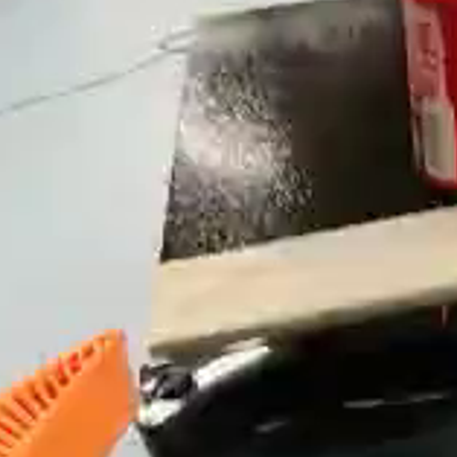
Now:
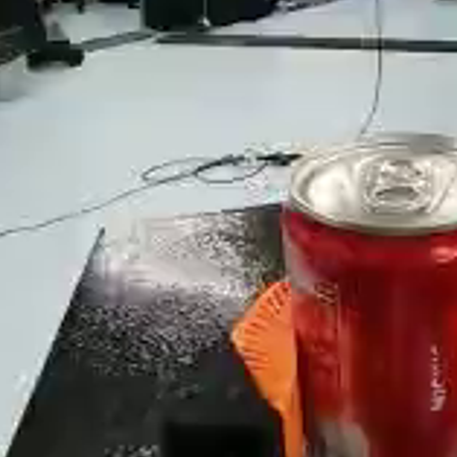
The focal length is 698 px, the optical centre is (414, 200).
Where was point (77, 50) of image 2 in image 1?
out of view
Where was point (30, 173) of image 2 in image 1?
[51, 44]
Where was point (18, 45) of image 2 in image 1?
out of view
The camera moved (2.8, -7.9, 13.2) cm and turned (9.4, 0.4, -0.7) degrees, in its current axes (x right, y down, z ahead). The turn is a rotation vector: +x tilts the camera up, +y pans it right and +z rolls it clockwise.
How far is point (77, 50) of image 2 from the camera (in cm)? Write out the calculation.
Match in image 1: out of view, so can't triangulate
Estimated depth ≈ 451.0 cm
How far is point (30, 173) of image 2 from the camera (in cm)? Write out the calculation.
Match in image 1: (51, 44)
Lens distortion: small
Corrected for the turn = (51, 44) rotated by (-9.4, -0.4, 0.7) degrees = (54, 156)
Shift in x = 54 - 30 = 24 px
Pixels from centre = 54 - 414 = -360 px
Depth = (focal length × move right - pixels from centre × move ahead) / shift = (698 × 2.8 - (-360) × 13.2) / 24 = (1954.4 - (-4752)) / 24 = 6706.4 / 24 = 279.4 cm
